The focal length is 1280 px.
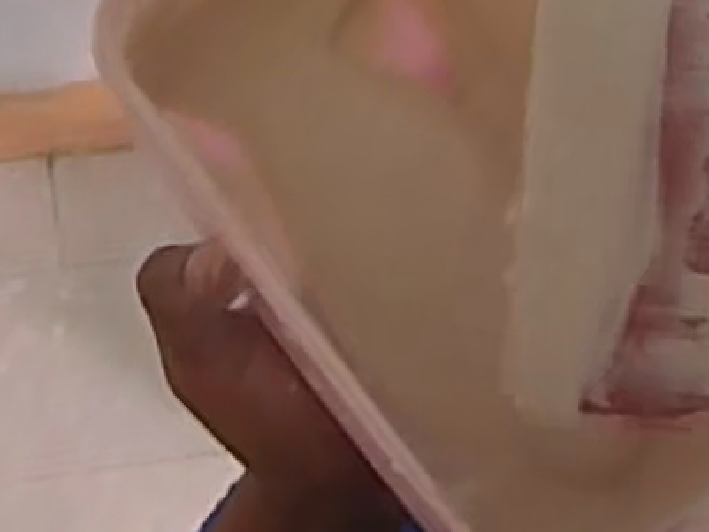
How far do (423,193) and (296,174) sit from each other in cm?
3.4

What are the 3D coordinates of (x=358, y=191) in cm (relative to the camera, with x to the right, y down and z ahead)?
(0.1, -2.0, 34.1)

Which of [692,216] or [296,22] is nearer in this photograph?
[692,216]

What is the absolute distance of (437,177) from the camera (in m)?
0.34

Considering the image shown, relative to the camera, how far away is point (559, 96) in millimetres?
257

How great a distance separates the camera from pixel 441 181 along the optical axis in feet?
1.10

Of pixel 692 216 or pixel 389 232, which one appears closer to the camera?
pixel 692 216

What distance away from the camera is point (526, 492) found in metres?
0.34

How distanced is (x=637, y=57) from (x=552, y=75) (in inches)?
0.68

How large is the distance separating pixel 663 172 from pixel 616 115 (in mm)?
15

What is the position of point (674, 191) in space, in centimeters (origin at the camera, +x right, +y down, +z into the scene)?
(6.6, -1.5, 25.9)

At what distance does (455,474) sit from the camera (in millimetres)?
342

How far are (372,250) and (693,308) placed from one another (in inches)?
4.03

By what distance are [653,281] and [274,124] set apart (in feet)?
0.39

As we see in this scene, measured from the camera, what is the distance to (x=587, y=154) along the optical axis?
25.9 cm

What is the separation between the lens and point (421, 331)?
34.3 cm

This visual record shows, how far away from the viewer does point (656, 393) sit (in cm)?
27.4

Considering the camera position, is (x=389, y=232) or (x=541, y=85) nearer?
(x=541, y=85)

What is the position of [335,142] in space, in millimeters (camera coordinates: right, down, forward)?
(-5, -33, 339)

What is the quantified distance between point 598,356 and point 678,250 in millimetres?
28

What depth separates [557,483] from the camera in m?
0.34
